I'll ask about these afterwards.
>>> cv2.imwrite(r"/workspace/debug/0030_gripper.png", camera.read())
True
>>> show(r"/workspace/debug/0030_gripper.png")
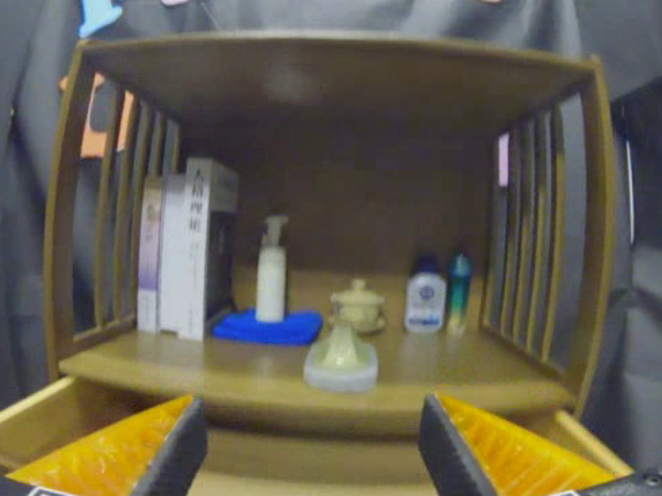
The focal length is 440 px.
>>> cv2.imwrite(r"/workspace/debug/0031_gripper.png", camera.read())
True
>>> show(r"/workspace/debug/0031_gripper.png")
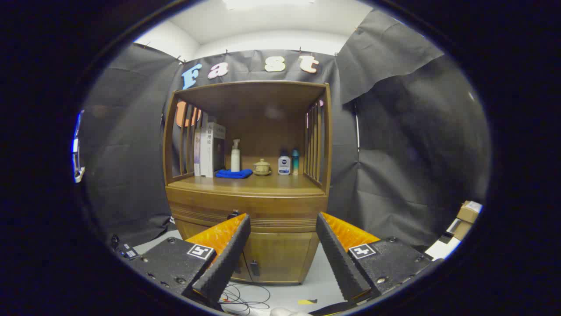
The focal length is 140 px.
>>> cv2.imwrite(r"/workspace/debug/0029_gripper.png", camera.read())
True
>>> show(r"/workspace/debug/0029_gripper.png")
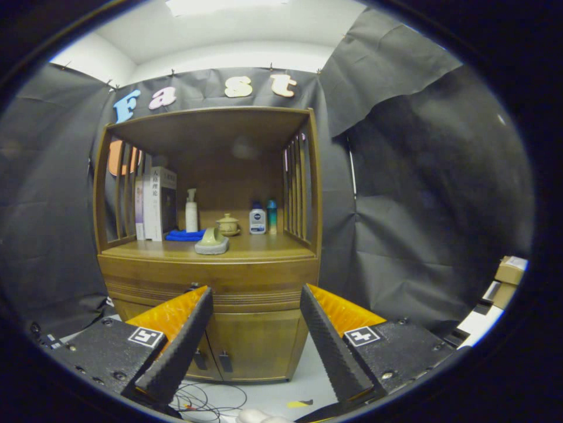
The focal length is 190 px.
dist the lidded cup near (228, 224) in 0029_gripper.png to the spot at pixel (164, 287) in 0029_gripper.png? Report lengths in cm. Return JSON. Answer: {"answer_cm": 34.1}
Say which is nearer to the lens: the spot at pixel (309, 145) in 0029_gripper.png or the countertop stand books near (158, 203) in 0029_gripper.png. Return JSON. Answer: {"answer": "spot at pixel (309, 145) in 0029_gripper.png"}
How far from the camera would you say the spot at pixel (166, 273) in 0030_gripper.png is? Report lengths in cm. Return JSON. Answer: {"answer_cm": 56.5}
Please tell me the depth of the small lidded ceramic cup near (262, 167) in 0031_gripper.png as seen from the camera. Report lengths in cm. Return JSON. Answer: {"answer_cm": 65.5}
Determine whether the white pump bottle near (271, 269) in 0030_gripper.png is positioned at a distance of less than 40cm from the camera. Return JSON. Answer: {"answer": false}
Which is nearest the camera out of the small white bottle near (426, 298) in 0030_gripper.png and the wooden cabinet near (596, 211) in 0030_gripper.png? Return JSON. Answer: {"answer": "wooden cabinet"}
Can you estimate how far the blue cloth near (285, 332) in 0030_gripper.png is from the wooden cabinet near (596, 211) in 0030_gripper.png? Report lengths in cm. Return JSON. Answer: {"answer_cm": 42.0}
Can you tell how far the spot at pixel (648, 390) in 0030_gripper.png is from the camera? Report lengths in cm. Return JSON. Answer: {"answer_cm": 73.1}
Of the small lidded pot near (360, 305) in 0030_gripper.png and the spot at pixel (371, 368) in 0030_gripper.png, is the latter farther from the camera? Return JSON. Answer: {"answer": false}
